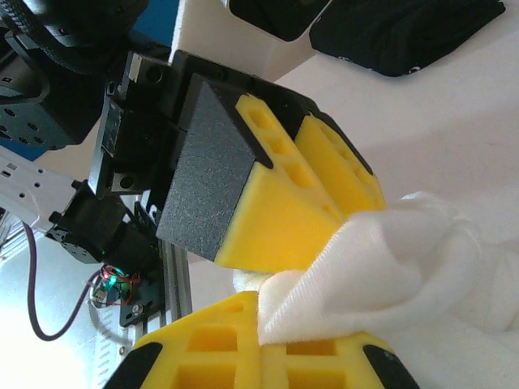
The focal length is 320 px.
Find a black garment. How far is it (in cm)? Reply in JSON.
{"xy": [393, 38], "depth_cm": 41.1}
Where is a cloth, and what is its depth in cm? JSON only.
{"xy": [408, 275], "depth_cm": 7.5}
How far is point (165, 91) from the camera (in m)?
0.120
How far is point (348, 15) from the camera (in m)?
0.503
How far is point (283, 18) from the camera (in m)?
0.127
